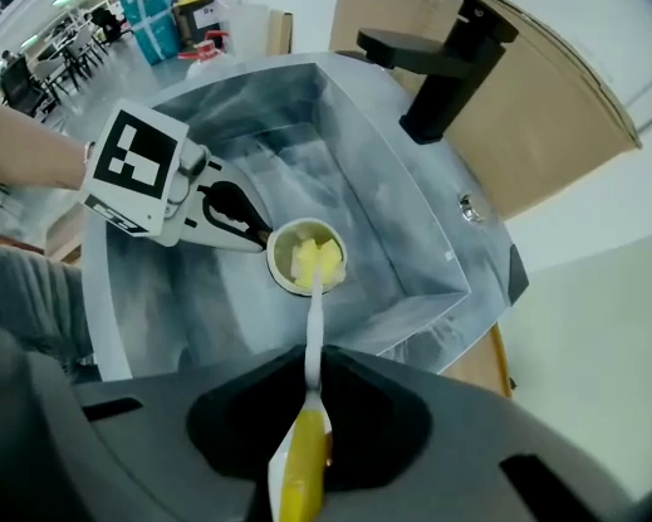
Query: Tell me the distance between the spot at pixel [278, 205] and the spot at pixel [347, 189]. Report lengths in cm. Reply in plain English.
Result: The distance of the spot at pixel [278, 205] from the spot at pixel [347, 189] is about 13 cm.
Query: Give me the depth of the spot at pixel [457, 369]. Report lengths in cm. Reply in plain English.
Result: Looking through the camera, the spot at pixel [457, 369] is about 30 cm away.
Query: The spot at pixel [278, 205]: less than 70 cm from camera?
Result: yep
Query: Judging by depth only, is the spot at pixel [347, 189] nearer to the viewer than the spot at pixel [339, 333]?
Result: nope
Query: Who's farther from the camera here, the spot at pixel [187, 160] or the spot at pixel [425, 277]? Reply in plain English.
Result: Comparing how far the spot at pixel [187, 160] and the spot at pixel [425, 277] are from the camera, the farther is the spot at pixel [425, 277].
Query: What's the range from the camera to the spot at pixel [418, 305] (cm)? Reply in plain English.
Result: The spot at pixel [418, 305] sits 23 cm from the camera.
